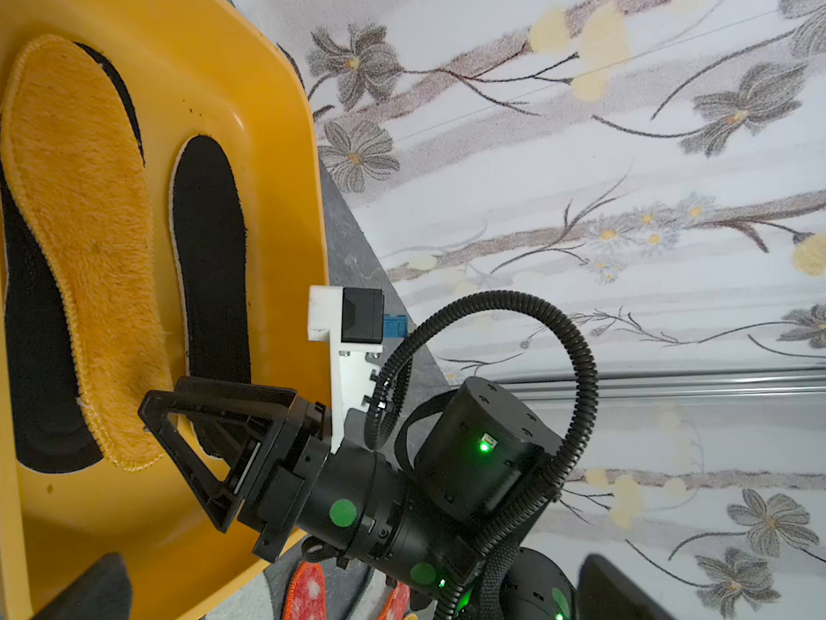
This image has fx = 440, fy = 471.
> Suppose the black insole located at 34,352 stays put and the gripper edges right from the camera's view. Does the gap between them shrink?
No
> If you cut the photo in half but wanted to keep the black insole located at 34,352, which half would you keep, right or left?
Left
